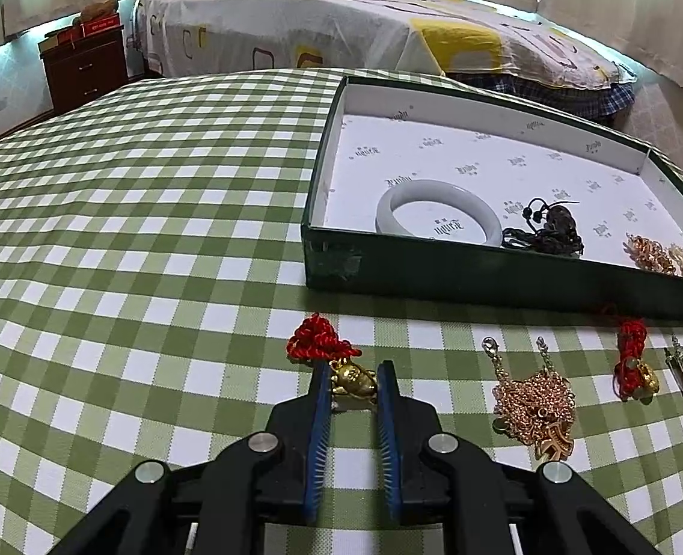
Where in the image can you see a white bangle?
[436, 211]

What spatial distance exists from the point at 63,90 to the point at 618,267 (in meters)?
2.17

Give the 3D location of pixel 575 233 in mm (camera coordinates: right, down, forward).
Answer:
(137, -27, 186)

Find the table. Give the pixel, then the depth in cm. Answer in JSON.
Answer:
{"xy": [114, 254], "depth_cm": 17.3}

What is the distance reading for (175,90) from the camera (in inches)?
13.63

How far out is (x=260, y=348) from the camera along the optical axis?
14.2cm

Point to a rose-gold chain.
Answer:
(536, 404)

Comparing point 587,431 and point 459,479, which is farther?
point 587,431

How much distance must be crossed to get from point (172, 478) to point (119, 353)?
9.3 cm

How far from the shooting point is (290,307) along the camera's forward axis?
0.16 meters

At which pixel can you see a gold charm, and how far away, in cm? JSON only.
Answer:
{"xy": [350, 379], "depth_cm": 12.4}

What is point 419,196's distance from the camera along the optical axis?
0.694 ft

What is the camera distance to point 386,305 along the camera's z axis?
16.1 centimetres

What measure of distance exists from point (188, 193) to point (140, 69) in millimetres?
2269

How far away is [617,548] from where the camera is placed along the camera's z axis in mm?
38

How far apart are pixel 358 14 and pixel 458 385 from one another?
0.57 meters

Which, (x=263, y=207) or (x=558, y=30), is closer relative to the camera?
(x=263, y=207)

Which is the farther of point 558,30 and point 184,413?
point 558,30

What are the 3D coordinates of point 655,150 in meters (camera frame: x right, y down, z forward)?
(0.558, -0.232, 0.454)

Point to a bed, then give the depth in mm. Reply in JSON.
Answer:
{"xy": [355, 25], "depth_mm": 489}

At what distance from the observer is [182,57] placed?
1.08 meters

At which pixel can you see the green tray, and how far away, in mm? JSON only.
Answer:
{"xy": [476, 278], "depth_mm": 149}

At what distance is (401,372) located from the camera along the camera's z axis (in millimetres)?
138
